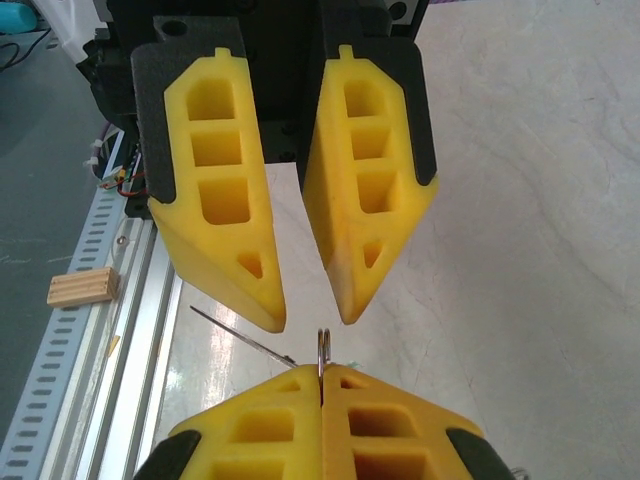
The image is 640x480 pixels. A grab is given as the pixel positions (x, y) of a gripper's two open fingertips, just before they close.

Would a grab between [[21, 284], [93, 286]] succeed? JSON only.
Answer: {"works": false, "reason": "finger_hits_object"}

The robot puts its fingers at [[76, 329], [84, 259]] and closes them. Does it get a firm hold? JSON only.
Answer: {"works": true}

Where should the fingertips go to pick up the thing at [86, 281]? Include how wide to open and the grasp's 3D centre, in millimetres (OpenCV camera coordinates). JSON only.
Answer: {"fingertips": [[44, 315], [129, 265]], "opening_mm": 90, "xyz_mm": [-225, 48, 385]}

